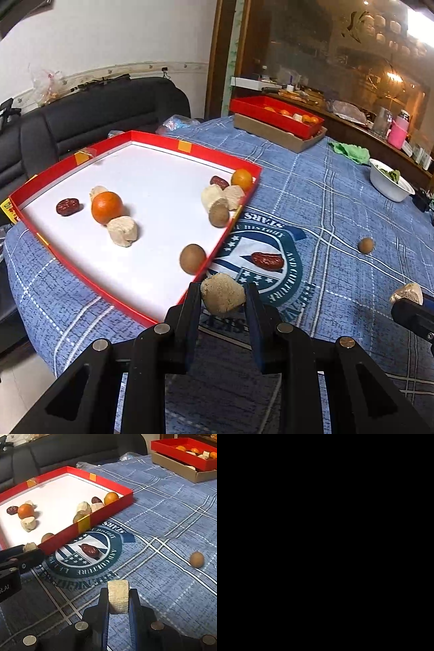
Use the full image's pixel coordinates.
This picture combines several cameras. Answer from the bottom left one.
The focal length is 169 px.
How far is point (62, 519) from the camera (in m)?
0.303
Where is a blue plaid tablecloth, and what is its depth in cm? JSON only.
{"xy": [215, 594], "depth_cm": 18.7}
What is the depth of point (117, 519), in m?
0.305
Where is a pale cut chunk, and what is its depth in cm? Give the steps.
Location: (118, 600)
Edges: (118, 580), (120, 614)
Apparent size = sqrt((120 - 118)**2 + (614 - 580)**2) = 34 px
Real size ~ 2.3 cm
Depth = focal length * real size / apparent size = 169 * 2.3 / 34 = 11.4 cm
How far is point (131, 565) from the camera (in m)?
0.230
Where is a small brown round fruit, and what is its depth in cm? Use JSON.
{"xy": [197, 559], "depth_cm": 20.9}
